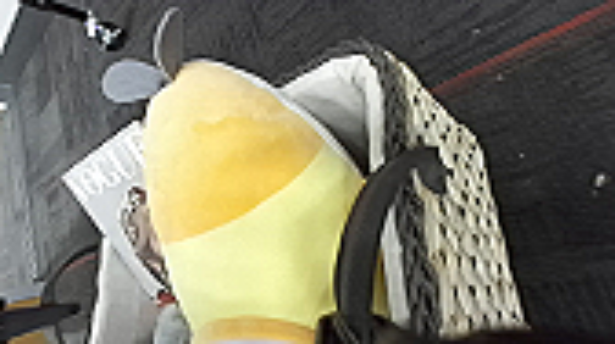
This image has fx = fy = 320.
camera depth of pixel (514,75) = 0.36 m
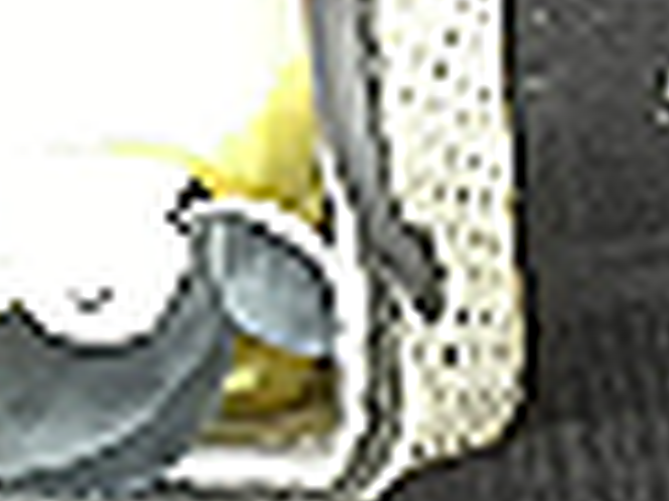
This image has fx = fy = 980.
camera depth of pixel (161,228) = 0.30 m
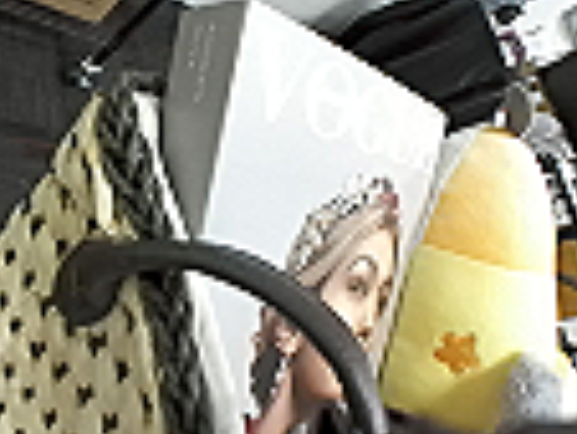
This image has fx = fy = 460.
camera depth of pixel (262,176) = 0.15 m
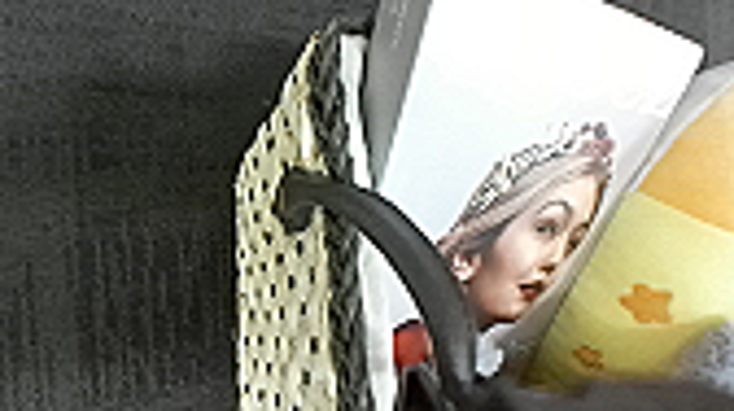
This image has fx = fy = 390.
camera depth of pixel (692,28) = 0.84 m
